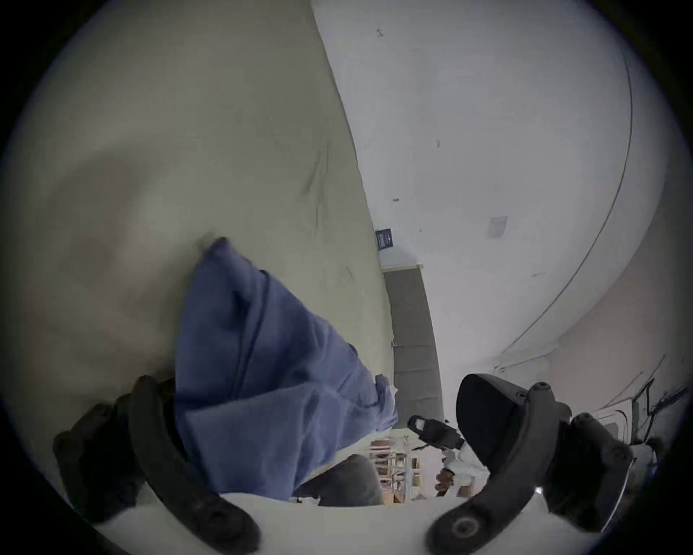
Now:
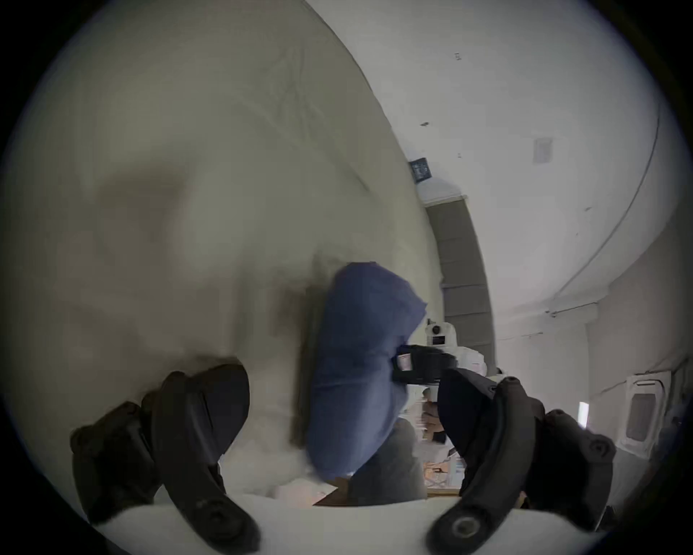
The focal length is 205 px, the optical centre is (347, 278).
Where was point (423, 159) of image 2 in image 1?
[388, 230]
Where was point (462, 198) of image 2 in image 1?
[418, 267]
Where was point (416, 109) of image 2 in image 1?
[391, 185]
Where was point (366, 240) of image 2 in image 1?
[346, 315]
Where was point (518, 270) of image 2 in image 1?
[466, 331]
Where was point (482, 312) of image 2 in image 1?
[429, 369]
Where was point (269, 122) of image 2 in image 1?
[308, 235]
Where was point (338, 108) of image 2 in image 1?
[338, 203]
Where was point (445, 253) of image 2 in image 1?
[398, 316]
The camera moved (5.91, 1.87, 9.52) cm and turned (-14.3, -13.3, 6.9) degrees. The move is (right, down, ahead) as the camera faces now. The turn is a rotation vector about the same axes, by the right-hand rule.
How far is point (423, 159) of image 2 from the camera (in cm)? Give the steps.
Same point in image 1: (388, 230)
Lens distortion: too large to triangulate
Estimated depth: about 106.5 cm
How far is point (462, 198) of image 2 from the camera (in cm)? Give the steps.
Same point in image 1: (418, 267)
Lens distortion: too large to triangulate
Estimated depth: about 120.9 cm
